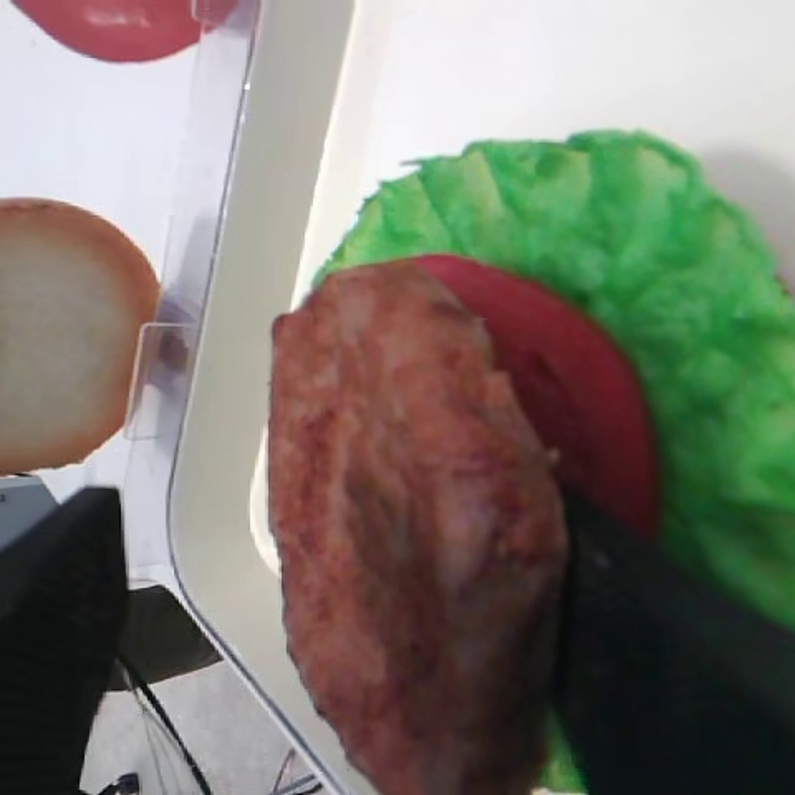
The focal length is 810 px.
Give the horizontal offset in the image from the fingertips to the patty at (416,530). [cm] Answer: right by 1
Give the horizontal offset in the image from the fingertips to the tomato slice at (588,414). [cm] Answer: right by 4
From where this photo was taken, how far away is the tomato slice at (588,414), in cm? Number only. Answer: 12
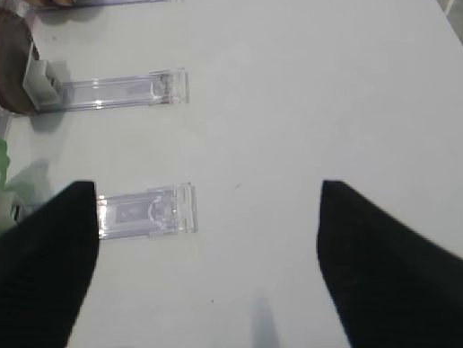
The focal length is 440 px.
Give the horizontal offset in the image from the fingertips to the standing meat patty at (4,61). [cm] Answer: left by 16
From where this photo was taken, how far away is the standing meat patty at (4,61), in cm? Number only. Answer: 35
